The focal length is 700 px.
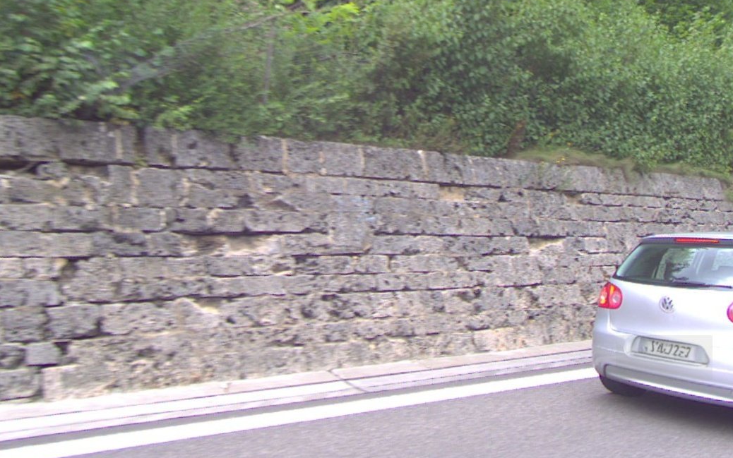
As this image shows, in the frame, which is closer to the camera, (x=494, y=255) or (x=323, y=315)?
(x=323, y=315)

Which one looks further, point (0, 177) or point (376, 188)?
point (376, 188)

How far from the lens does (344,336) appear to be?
275 inches

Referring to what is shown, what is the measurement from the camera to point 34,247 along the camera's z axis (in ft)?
17.8

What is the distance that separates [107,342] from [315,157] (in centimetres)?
281

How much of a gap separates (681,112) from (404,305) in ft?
22.2

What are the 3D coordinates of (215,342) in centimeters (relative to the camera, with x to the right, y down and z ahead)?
(-136, 98, 615)

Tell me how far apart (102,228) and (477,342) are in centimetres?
433

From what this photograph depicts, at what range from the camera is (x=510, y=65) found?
904 cm

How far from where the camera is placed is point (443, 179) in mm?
8247

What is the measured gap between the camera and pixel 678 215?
36.4 feet

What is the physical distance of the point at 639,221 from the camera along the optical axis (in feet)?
34.6

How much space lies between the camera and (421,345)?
24.7 ft

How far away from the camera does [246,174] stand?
6.68m

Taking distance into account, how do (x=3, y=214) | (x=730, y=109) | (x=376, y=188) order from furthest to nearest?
(x=730, y=109) → (x=376, y=188) → (x=3, y=214)

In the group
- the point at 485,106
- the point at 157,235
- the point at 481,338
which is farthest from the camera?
the point at 485,106

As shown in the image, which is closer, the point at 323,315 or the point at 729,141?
the point at 323,315

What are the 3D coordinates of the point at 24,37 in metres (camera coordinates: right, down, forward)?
(-3.02, -1.62, 5.86)

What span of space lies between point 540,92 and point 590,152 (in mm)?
1163

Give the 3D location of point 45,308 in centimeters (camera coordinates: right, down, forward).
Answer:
(-256, 61, 533)

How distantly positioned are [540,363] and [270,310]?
8.36 feet

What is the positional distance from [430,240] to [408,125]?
4.83 ft

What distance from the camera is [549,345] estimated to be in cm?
509
